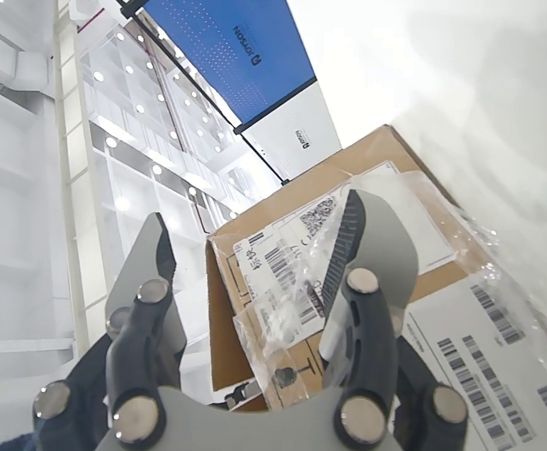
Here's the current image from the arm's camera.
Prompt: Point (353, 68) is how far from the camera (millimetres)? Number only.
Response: 213

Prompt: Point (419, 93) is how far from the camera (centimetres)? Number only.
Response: 14.6

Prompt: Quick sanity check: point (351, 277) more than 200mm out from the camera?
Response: No.

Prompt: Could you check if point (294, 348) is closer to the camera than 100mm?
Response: No.

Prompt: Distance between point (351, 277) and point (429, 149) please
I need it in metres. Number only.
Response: 0.130

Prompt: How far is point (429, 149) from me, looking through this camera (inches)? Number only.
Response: 7.0

